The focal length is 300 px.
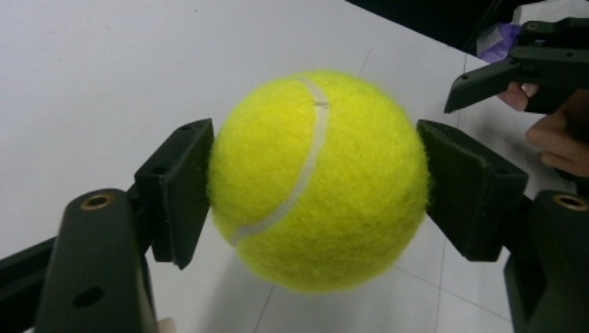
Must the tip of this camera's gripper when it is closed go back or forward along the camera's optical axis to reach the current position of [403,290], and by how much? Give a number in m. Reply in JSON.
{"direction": "forward", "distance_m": 0.065}

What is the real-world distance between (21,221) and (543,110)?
1.014 feet

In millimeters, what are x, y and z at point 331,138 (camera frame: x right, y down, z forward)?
(9, -7, 76)

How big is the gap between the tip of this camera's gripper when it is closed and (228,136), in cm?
3.1

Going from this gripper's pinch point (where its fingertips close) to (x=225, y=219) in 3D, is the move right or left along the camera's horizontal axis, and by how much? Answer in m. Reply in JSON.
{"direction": "left", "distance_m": 0.025}

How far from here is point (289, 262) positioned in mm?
82

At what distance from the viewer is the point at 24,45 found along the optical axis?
19.8 centimetres

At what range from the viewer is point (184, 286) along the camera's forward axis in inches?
5.83

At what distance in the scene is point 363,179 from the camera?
0.076 m

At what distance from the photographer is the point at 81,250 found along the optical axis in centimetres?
5.8

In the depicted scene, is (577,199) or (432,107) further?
(432,107)

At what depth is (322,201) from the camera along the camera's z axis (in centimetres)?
7.5

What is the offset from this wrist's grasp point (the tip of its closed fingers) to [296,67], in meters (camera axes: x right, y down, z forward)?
(-0.003, -0.078, 0.142)

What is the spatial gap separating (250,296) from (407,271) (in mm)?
94

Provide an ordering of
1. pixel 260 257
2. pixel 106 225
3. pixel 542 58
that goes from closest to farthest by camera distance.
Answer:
pixel 106 225 < pixel 260 257 < pixel 542 58

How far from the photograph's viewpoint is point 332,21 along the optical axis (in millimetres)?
297

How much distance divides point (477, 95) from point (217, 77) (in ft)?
0.578

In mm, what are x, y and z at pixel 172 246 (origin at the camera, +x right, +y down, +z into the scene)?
(-33, 21, 81)

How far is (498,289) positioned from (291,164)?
187 millimetres

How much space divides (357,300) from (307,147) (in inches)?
4.81

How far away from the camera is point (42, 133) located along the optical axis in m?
0.170

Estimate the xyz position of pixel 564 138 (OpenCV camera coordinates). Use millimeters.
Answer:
(190, -20, 210)

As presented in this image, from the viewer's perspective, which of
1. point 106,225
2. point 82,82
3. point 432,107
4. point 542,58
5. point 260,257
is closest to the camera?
point 106,225

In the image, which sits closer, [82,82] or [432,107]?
[82,82]

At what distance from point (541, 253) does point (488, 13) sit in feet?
2.741

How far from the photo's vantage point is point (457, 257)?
19.3 centimetres

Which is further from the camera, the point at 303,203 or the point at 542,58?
the point at 542,58
